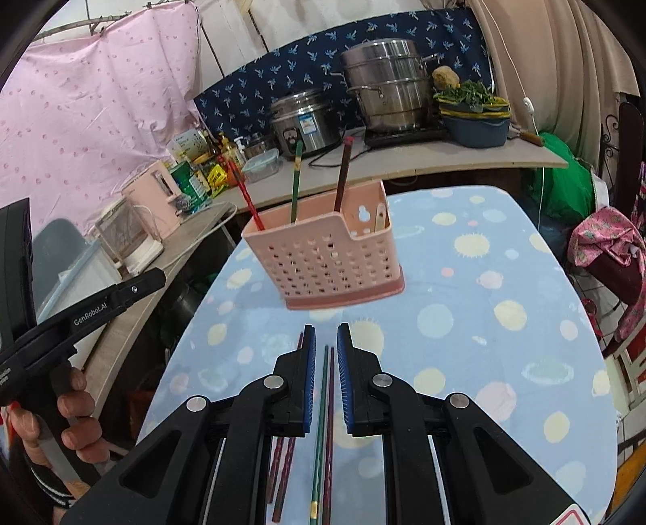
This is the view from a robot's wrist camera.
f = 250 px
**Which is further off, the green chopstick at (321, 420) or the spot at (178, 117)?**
the spot at (178, 117)

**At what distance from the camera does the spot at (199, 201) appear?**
~33.8 in

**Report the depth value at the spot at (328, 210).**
~13.1 in

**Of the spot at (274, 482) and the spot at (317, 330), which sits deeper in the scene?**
the spot at (317, 330)

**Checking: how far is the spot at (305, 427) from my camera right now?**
~2.6 in

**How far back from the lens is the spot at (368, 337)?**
~12.0 in

